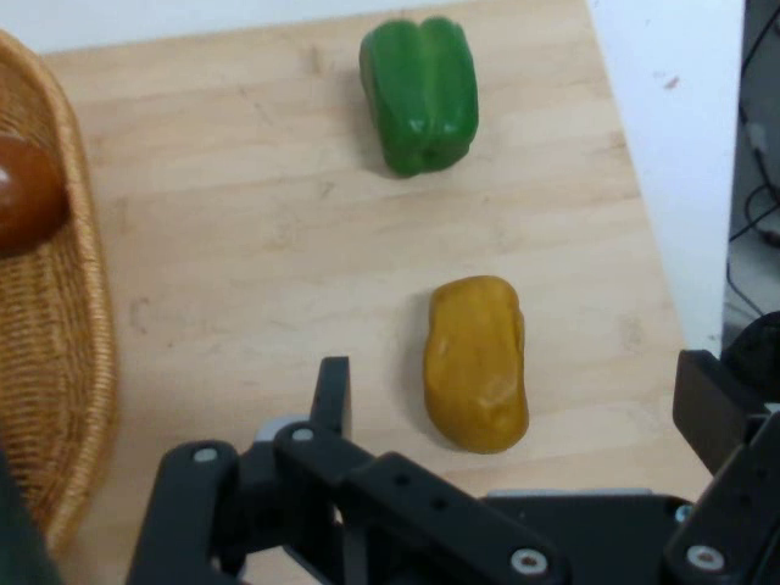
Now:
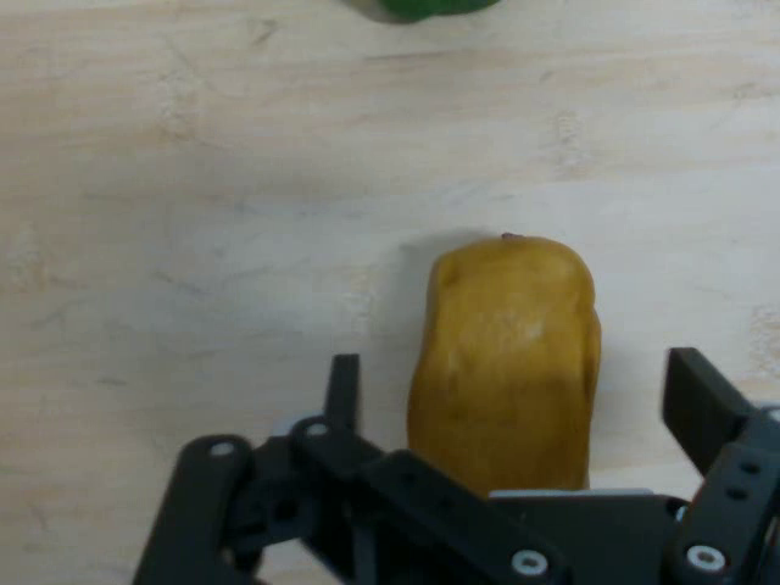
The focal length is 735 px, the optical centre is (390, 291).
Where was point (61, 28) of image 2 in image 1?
[213, 194]
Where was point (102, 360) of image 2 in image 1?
[244, 371]
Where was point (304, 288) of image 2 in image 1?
[357, 323]
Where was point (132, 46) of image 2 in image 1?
[253, 201]
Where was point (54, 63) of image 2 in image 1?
[209, 213]
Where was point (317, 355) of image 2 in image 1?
[368, 360]
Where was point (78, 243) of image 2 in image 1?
[227, 308]
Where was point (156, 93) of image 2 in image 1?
[268, 224]
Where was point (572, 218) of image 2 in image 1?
[508, 275]
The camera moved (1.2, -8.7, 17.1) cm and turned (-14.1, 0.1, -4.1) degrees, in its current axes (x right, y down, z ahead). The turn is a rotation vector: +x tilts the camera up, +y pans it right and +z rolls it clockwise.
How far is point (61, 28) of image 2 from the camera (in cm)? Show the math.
Same point in image 1: (213, 194)
Lens distortion: small
Without the rotation = (213, 194) rotated by (14.1, -0.1, 4.1) degrees = (214, -14)
Shift in x = 214 − 61 = 153 px
Pixels from centre = 214 − 390 = -176 px
Depth = (focal length × move right − pixels from centre × move ahead) / shift = (735 × 1.2 − (-176) × 17.1) / 153 = (882 − (-3009.6)) / 153 = 3891.6 / 153 = 25.4 cm
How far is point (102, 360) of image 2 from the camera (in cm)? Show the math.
Same point in image 1: (244, 371)
Lens distortion: small
Without the rotation = (244, 371) rotated by (14.1, -0.1, 4.1) degrees = (243, 178)
Shift in y = 178 − 360 = -182 px
Pixels from centre = 178 − 291 = -113 px
Depth = (focal length × move down − pixels from centre × move ahead) / shift = (735 × (-8.7) − (-113) × 17.1) / (-182) = (-6394.5 − (-1932.3)) / (-182) = -4462.2 / (-182) = 24.5 cm
